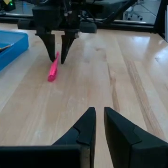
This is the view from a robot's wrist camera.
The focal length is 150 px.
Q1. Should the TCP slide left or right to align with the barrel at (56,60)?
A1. left

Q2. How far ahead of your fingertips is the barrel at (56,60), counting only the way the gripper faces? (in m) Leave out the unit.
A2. 0.276

